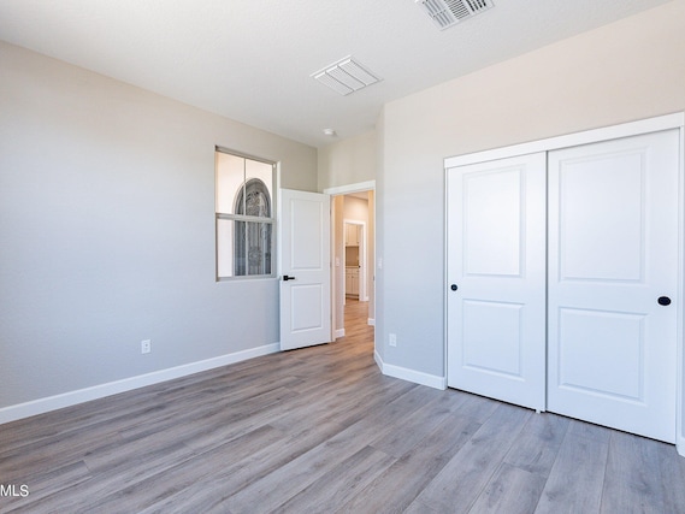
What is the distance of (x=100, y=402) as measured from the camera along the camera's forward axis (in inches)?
106

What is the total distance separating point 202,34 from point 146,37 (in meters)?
0.41

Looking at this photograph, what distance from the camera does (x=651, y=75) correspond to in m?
2.21

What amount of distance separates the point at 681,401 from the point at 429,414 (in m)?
1.50

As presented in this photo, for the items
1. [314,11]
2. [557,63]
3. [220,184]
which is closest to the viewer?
[314,11]

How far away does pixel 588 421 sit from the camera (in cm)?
248

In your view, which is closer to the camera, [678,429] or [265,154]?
[678,429]

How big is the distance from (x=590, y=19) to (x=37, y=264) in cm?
428

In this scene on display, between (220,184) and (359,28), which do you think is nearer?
(359,28)

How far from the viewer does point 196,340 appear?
3.44 m

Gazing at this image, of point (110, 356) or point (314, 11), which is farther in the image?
point (110, 356)

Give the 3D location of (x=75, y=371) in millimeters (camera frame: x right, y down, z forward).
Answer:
(-2194, 937, 2645)

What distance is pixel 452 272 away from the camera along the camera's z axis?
10.1 feet

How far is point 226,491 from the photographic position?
1.68 meters

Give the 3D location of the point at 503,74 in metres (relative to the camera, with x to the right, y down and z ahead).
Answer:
(1.29, -1.47, 2.76)

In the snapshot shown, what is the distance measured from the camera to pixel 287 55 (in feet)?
8.51

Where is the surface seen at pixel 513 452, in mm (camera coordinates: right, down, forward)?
(1048, 1203, 2118)

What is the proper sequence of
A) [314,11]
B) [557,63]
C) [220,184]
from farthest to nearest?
[220,184] > [557,63] > [314,11]

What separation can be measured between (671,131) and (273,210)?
3.63m

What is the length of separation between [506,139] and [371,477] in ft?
8.57

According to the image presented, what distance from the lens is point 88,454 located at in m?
1.98

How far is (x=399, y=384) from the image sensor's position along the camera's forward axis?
3.20 meters

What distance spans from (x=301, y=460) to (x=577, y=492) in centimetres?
145
